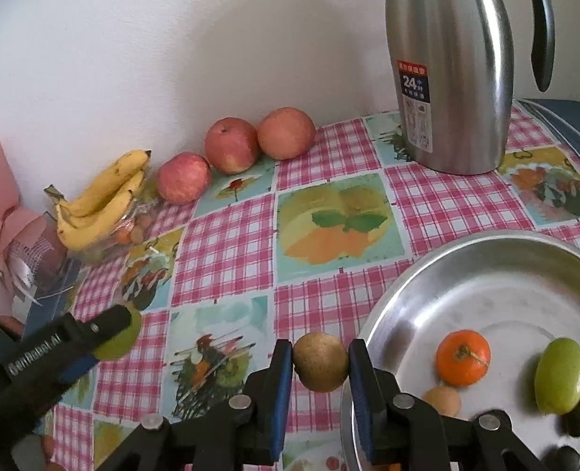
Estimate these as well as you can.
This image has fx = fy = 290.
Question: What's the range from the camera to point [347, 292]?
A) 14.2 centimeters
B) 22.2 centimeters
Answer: B

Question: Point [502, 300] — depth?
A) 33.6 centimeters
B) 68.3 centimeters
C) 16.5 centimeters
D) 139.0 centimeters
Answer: C

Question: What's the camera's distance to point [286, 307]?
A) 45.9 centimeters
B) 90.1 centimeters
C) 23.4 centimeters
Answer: C

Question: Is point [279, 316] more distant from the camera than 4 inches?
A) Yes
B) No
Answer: A

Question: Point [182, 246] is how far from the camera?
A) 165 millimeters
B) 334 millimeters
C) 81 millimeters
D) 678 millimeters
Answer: B

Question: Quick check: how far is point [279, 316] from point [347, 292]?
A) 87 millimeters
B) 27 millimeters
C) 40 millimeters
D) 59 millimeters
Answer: D

